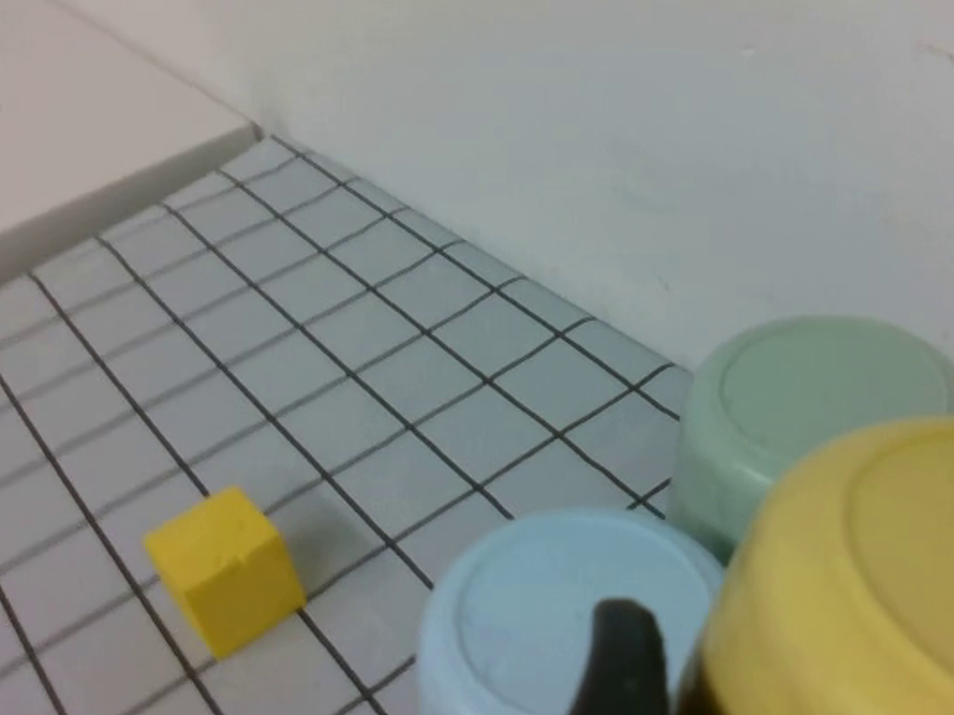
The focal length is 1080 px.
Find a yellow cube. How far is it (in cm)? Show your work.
Pixel: (219, 556)
Edge pixels: (192, 509), (265, 630)
Apparent size = √((265 - 192)² + (630 - 509)²) = 141 px
True size ≈ 5.0 cm
Distance = focal length × true size / apparent size = 1080 × 5.0 / 141 = 38.3 cm
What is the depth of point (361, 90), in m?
0.57
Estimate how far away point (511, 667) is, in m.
0.18
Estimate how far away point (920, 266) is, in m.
0.34
